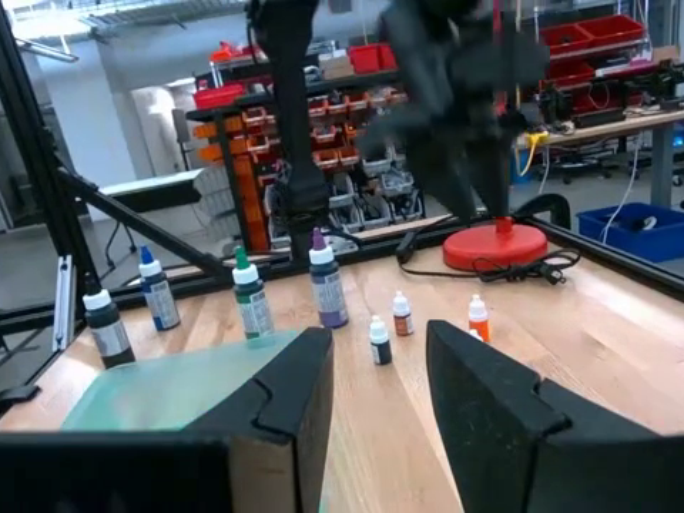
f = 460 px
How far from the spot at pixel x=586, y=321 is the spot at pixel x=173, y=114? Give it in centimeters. 468.2 cm
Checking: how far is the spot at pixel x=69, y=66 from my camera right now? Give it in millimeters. 4400 mm
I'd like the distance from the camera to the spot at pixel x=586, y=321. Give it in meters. 0.462 m
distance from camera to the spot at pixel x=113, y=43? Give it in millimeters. 4374 mm
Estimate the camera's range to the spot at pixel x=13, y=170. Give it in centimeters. 428.2 cm
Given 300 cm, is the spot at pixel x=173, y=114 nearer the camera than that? No
